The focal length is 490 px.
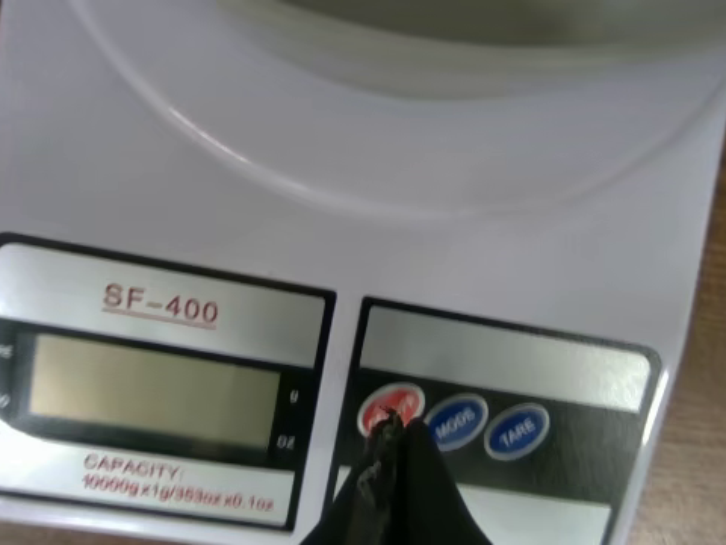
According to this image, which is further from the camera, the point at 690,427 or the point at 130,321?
the point at 690,427

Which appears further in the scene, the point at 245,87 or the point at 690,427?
the point at 690,427

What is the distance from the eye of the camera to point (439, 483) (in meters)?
0.07

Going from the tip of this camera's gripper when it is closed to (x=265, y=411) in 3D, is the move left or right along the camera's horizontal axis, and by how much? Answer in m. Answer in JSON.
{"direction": "left", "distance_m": 0.029}

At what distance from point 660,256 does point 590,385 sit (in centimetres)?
3.3

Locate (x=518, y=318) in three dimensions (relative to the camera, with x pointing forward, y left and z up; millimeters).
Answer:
(104, -34, -10)

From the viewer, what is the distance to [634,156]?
0.10 metres

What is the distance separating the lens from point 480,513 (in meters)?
0.11

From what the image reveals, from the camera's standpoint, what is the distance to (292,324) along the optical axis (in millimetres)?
105

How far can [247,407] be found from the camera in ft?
0.35

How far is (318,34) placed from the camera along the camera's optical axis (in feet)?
0.33

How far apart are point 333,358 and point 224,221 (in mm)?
36

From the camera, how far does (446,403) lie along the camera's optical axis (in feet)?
0.35

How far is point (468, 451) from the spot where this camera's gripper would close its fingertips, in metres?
0.02

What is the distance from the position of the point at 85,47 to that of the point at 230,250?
48mm

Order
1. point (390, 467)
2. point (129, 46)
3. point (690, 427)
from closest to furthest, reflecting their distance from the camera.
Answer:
point (390, 467)
point (129, 46)
point (690, 427)

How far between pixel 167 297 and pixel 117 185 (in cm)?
2.4

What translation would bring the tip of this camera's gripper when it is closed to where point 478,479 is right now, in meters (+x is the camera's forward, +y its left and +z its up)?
(0.014, -0.018, -0.013)

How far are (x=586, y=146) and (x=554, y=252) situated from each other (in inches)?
0.93

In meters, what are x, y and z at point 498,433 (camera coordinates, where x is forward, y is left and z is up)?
(0.108, -0.030, -0.036)

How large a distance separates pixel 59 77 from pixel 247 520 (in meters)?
0.10

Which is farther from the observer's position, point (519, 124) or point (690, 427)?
point (690, 427)

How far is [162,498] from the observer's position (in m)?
0.11

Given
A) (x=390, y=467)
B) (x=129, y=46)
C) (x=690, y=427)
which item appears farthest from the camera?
(x=690, y=427)

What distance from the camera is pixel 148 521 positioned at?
0.11 m

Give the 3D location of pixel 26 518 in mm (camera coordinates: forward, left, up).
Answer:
(113, 72, -53)

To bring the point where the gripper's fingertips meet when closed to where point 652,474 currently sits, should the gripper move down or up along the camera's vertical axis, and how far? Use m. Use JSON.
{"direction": "down", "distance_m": 0.022}
